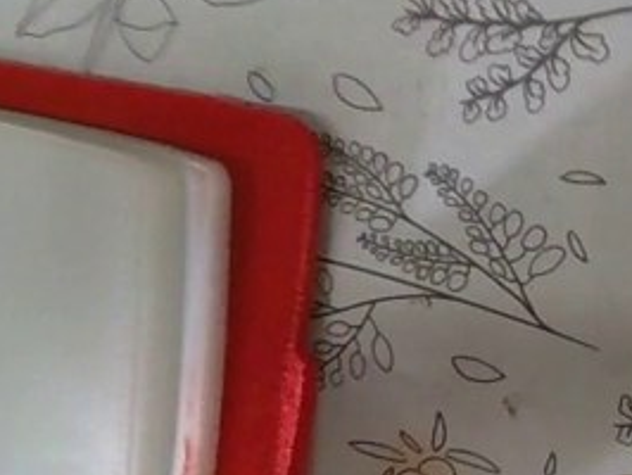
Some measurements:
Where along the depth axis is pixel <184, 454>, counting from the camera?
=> 13.0 centimeters
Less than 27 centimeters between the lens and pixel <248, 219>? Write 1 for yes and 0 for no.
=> 1
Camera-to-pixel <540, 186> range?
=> 10.6 centimeters
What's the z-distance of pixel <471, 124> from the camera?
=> 10.8 centimeters
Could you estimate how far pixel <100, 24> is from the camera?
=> 12.8 centimeters
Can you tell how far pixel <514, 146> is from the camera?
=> 10.6 centimeters
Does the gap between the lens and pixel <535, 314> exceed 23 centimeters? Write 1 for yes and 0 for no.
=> 0
